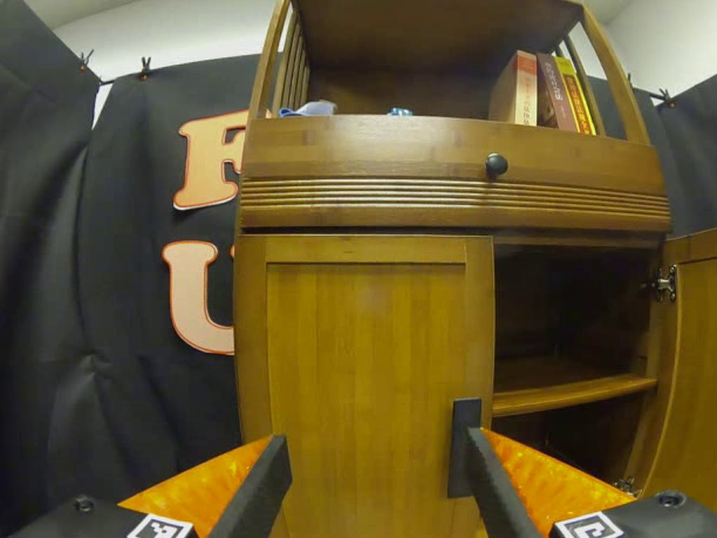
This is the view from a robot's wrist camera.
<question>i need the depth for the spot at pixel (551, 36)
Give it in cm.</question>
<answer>61.8 cm from the camera.</answer>
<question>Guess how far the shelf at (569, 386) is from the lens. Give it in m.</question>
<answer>That's 0.444 m.</answer>
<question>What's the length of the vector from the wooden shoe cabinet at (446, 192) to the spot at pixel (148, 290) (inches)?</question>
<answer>About 34.1 in, straight-line.</answer>
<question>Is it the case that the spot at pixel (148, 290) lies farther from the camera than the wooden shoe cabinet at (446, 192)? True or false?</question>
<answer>True</answer>
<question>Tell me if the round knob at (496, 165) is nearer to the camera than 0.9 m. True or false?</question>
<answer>True</answer>
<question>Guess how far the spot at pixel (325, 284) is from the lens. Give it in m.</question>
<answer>I'd say 0.386 m.</answer>
